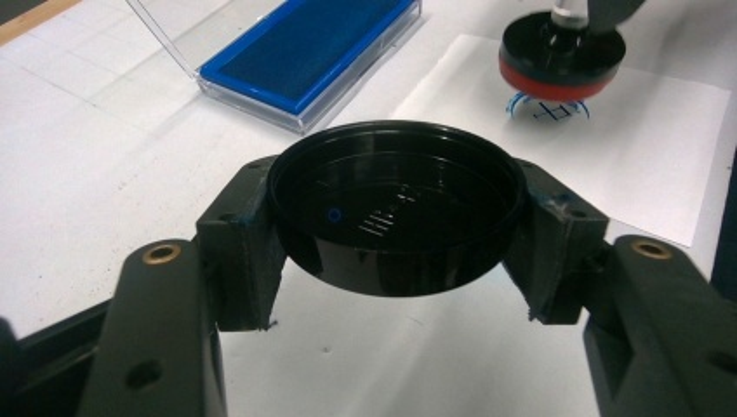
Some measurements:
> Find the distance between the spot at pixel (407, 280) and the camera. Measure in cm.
6.2
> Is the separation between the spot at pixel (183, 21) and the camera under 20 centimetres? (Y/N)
N
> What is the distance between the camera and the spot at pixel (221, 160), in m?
0.209
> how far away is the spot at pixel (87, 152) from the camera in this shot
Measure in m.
0.226
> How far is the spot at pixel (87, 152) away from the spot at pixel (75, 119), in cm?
4.0
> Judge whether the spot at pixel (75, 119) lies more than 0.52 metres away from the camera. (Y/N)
N
